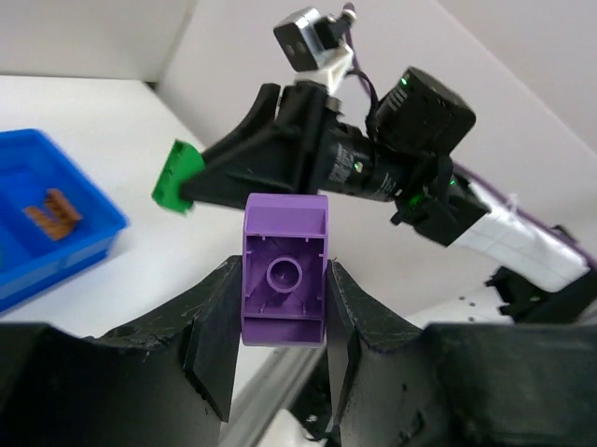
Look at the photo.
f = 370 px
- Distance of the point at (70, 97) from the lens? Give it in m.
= 0.722
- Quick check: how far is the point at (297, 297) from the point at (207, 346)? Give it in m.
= 0.058
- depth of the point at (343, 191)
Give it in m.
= 0.318
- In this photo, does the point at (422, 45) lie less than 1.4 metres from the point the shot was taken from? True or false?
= true
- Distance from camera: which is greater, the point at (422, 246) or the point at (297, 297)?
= point at (422, 246)
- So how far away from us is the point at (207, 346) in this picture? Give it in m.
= 0.087
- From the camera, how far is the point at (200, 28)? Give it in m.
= 0.859
